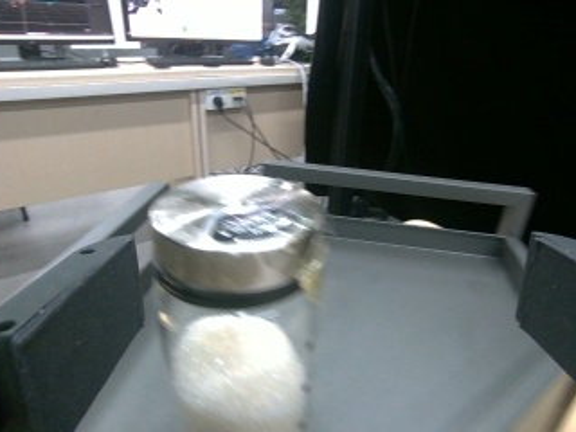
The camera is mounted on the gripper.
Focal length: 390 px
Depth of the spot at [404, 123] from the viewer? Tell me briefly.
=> Depth: 1.23 m.
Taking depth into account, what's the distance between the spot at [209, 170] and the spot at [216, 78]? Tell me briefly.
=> Close to 0.43 m.
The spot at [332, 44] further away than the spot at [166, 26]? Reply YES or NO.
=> NO
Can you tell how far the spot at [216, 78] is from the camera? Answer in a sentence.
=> The spot at [216, 78] sits about 1.70 m away.
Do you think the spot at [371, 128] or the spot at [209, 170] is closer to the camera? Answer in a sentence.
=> The spot at [371, 128] is the nearer one.
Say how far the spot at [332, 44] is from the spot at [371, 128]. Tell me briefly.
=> Approximately 0.30 m.
